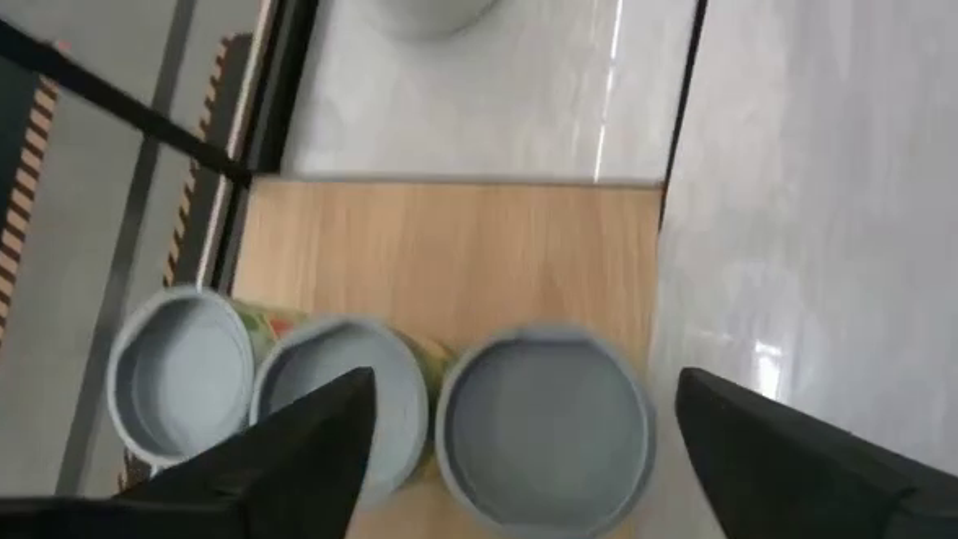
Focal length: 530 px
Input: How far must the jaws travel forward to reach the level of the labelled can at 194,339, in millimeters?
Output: 78
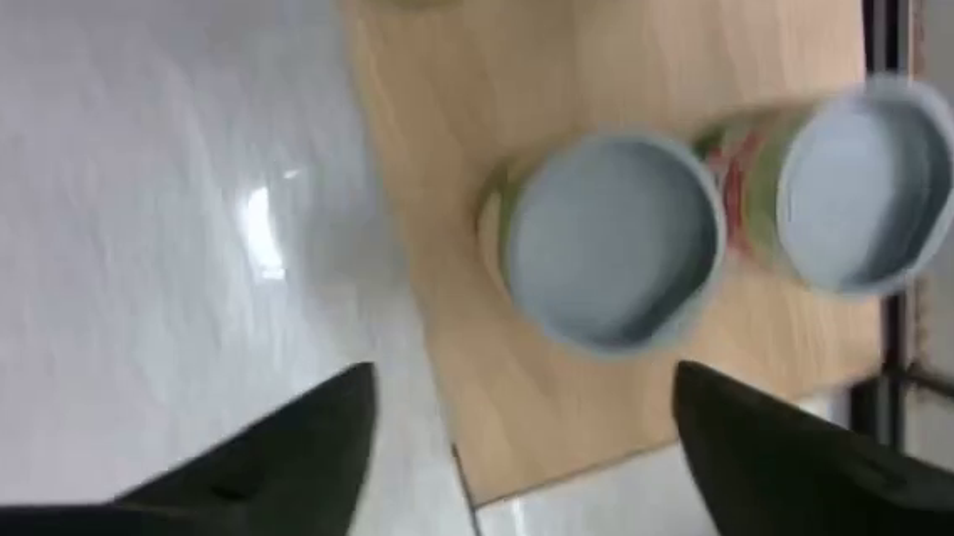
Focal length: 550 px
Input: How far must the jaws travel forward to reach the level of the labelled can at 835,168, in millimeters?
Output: 69
